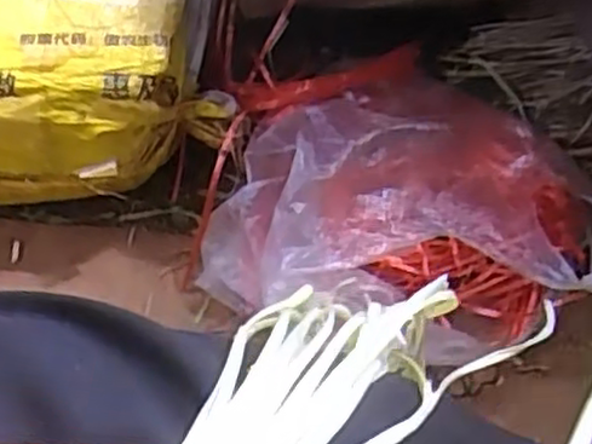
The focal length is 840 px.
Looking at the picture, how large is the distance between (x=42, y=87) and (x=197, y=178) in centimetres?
23.5

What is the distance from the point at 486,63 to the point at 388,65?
0.647ft

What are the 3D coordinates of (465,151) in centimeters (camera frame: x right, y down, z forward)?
(16.6, -6.9, 82.6)

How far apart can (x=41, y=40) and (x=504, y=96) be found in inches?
20.59

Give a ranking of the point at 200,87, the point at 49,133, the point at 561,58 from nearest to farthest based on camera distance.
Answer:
the point at 49,133 → the point at 200,87 → the point at 561,58

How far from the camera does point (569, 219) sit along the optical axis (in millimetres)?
821

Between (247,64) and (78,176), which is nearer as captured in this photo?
(78,176)

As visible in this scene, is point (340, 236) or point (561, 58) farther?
point (561, 58)

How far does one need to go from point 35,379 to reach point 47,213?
47.8cm

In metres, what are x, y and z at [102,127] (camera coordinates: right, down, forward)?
(-0.161, -0.078, 0.689)

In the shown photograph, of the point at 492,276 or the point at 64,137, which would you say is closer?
the point at 64,137

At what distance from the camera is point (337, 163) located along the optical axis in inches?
27.55

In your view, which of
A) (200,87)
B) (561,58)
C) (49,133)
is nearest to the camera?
(49,133)

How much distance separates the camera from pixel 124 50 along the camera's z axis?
2.241 feet

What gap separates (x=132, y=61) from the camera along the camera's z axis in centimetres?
68.4

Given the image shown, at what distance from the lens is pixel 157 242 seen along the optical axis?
2.602 feet

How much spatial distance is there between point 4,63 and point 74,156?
9.4 centimetres

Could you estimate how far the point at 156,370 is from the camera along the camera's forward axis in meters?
0.352

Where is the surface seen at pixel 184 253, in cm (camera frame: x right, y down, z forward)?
(-10.6, 3.0, 79.7)

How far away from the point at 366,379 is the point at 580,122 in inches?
24.81

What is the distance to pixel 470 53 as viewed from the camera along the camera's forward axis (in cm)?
97.6

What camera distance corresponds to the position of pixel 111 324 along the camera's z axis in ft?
1.228

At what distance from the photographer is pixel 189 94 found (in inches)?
30.46
